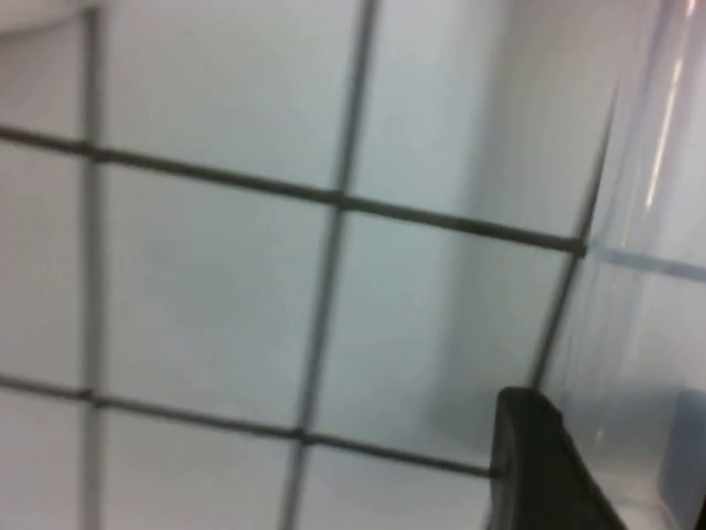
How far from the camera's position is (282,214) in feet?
0.39

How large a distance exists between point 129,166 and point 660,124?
88 mm

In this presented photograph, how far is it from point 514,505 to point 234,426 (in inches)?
2.73

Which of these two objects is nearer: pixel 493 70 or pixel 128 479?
pixel 493 70

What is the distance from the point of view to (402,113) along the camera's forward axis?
0.11 m

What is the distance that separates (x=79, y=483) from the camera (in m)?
0.14

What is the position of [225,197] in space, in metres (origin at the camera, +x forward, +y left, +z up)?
(0.118, 0.023, 0.013)

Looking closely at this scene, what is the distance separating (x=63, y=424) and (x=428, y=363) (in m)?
0.07

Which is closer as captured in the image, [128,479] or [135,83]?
[135,83]

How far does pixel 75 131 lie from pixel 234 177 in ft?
0.09

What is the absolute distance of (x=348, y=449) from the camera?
0.440 feet

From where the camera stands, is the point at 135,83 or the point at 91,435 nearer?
the point at 135,83

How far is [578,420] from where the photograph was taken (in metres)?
0.13

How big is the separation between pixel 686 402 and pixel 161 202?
0.317 feet

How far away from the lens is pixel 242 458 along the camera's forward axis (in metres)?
0.14

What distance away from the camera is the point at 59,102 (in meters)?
0.11

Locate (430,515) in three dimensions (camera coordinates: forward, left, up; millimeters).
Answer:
(138, -16, -50)

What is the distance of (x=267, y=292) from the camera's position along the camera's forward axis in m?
0.12

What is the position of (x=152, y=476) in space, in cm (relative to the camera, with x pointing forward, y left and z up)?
(13.9, 4.2, -4.2)

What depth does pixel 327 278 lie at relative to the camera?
0.400 feet
